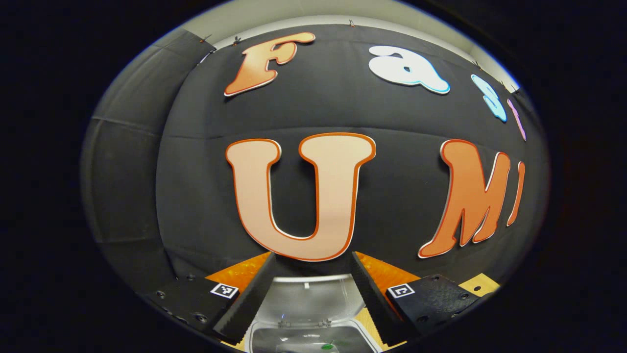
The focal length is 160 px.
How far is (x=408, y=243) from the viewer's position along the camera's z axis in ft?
0.722

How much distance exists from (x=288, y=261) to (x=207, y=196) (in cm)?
24.6

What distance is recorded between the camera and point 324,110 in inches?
9.12

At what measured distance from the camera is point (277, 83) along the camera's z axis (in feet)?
0.795

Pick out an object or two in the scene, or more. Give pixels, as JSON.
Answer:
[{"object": "smooth pale lid", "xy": [306, 296]}]

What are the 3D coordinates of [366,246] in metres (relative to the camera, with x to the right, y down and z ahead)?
(0.090, 0.130, 0.232)

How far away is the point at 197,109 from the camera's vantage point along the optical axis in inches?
11.96

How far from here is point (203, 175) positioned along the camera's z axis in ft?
1.009

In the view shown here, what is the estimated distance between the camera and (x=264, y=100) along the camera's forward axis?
0.248 metres

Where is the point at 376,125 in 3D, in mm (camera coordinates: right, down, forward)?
(100, -95, 217)

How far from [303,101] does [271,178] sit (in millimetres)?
159

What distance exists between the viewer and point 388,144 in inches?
8.47

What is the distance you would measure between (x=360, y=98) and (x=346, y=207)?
20.0cm

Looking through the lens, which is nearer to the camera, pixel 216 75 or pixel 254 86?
pixel 254 86

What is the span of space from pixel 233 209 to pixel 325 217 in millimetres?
197

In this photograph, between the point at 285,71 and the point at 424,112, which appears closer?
the point at 424,112

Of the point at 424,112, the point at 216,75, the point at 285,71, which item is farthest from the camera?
the point at 216,75

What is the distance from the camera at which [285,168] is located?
0.250 metres
